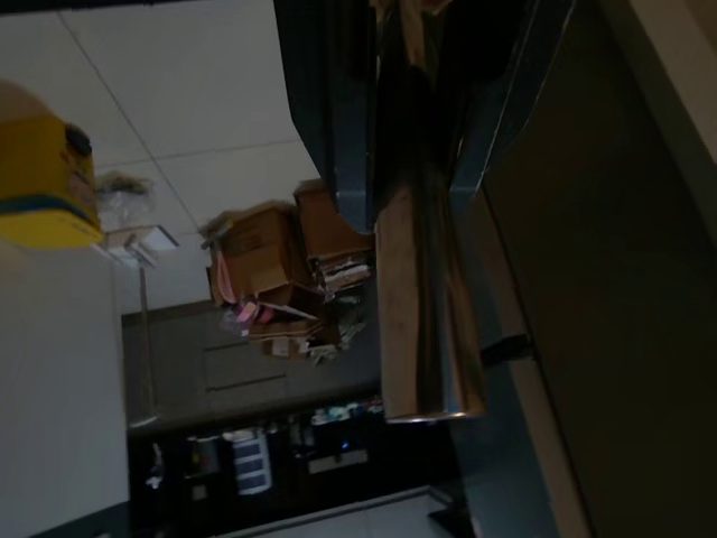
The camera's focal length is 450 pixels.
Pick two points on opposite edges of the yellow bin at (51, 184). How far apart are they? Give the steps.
Physical span ≈ 29.4 cm
Endpoints: (51, 117), (51, 248)
Span in pixels = 248 - 117 = 131 px
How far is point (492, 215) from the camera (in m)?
0.763
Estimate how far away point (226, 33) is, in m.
0.874
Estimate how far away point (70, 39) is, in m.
0.828
